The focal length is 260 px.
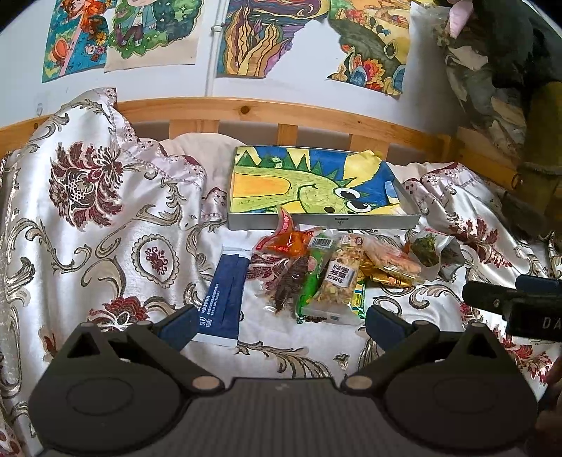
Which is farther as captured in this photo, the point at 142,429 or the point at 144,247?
the point at 144,247

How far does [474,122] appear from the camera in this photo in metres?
0.554

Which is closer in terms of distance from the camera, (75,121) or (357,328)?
(357,328)

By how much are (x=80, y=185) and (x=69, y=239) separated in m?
0.102

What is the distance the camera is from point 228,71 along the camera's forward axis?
0.537m

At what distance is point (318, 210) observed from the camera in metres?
0.475

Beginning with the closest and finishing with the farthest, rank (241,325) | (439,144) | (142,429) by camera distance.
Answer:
(142,429) < (241,325) < (439,144)

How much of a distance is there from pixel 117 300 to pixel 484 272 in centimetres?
51.3

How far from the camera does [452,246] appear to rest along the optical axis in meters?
0.294

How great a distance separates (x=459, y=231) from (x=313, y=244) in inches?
11.50

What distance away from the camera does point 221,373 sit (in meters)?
0.199

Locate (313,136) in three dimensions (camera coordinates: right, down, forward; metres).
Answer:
(0.076, -0.266, 0.607)

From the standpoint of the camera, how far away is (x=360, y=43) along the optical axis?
536 mm

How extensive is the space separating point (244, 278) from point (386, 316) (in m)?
0.215

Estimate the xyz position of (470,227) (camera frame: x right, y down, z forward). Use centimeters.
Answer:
(38.1, -3.3, 42.8)

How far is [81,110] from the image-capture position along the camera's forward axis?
0.318m

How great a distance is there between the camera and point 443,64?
0.573 meters

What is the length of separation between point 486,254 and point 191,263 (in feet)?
1.565

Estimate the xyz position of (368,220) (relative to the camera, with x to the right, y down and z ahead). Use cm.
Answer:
(14.7, -4.0, 43.2)

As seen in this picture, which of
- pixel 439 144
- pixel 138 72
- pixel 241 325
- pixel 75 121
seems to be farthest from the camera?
pixel 439 144

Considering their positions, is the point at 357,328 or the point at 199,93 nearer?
the point at 357,328

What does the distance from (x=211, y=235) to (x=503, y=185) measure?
0.709 m

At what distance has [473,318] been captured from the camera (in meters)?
0.246
